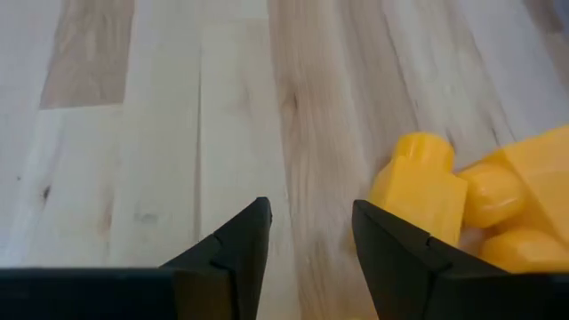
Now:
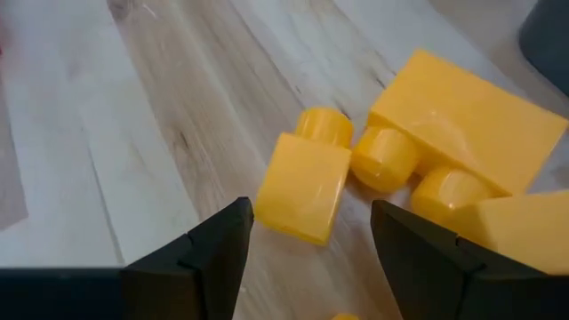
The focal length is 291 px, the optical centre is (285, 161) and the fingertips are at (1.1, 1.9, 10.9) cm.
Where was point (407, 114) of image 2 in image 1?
[528, 165]
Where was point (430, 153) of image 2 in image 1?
[533, 207]
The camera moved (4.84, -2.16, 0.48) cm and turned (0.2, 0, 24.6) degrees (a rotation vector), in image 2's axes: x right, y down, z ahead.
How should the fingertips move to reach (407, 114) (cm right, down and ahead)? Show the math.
In image 1: (528, 165)
Lens distortion: small
With the camera's turn undone = (528, 165) rotated by (-0.2, 0, -24.6) degrees = (508, 65)
Shift in x = 508 - 407 = 101 px
Pixels from centre = 508 - 285 = 223 px
Depth = (focal length · move right - pixels from centre · move ahead) / shift = (291 · 4.84 - 223 · 0.48) / 101 = (1408.44 - 107.04) / 101 = 1301.4 / 101 = 12.9 cm
Right of the camera = (x - centre x) · depth / focal length = (407 - 285) · 12.9 / 291 = 5.4 cm
Down from the camera = (y - centre y) · depth / focal length = (114 - 161) · 12.9 / 291 = -2.1 cm
From the fingertips = (right, down, depth) - fingertips = (5.4, -2.1, 12.9) - (1.1, 1.9, 10.9) = (4.3, -4.0, 2.0) cm
Between the fingers? no
